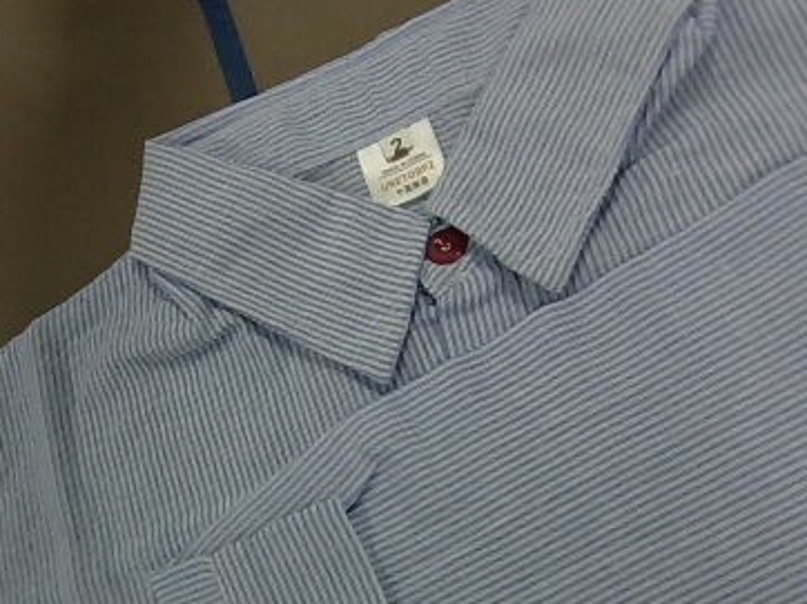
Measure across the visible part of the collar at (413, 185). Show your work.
Real size ≈ 15.8 cm
Opposite edges: (203, 293), (664, 59)
Size in the image = sqrt((664 - 203)^2 + (293 - 59)^2) = 517 px
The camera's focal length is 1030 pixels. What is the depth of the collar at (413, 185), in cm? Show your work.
Distance from the camera = focal length * real size / size in the image = 1030 * 15.8 / 517 = 31.5 cm
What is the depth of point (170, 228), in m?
0.35
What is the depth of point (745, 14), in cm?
30.2
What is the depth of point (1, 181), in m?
0.39
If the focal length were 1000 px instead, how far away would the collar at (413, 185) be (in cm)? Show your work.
Distance from the camera = focal length * real size / size in the image = 1000 * 15.8 / 517 = 30.6 cm
